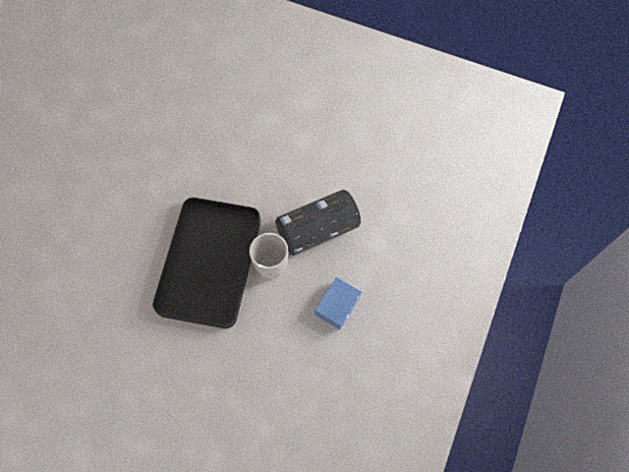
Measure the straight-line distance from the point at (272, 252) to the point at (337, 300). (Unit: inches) 5.1 inches
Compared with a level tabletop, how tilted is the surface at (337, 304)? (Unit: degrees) 0°
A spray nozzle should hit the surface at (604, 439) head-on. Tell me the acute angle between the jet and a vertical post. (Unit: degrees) 90°
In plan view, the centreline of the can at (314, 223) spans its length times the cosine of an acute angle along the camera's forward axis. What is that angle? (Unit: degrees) 64°
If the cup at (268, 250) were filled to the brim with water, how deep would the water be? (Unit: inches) 2.6 inches
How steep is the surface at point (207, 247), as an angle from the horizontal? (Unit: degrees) 0°
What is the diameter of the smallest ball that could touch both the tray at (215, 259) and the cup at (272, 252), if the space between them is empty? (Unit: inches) 0.4 inches
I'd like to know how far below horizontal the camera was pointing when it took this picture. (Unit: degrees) 66°
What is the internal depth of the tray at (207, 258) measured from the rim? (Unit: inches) 0.7 inches
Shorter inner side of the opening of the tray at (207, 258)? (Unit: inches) 4.9 inches
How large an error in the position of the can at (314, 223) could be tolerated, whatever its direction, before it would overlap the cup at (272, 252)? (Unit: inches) 0.2 inches
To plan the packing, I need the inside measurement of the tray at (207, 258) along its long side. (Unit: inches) 7.7 inches
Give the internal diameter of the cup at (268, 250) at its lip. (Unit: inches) 2.0 inches
